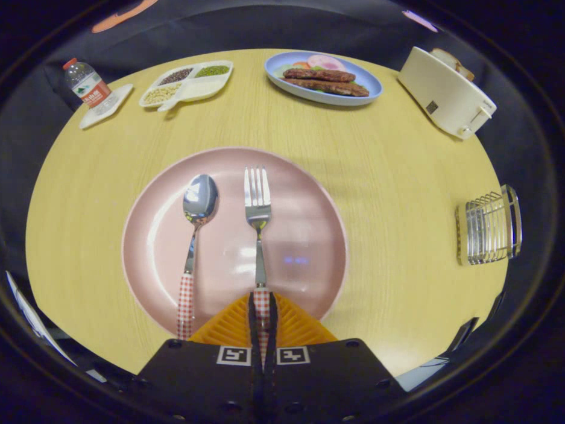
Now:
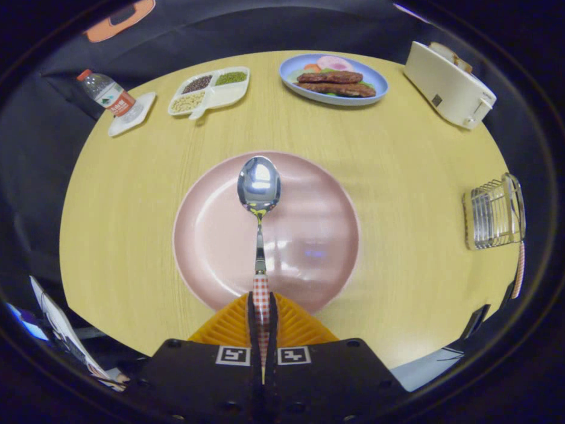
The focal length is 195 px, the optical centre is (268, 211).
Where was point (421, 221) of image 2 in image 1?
[411, 230]
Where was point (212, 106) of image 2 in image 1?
[185, 98]
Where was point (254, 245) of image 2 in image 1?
[218, 256]
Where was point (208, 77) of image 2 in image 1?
[189, 70]
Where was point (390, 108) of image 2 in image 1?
[381, 112]
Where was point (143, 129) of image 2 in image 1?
[113, 121]
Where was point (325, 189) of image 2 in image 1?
[304, 191]
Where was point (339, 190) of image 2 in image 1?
[321, 193]
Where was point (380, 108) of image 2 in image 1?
[371, 111]
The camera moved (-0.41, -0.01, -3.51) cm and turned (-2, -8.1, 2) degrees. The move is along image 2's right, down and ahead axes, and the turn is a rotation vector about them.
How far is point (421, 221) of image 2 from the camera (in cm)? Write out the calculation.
In image 1: (411, 230)
Lens distortion: too large to triangulate
Depth ≈ 19.4 cm
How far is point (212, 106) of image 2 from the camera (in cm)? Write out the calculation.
In image 1: (185, 98)
Lens distortion: too large to triangulate
Depth ≈ 26.7 cm
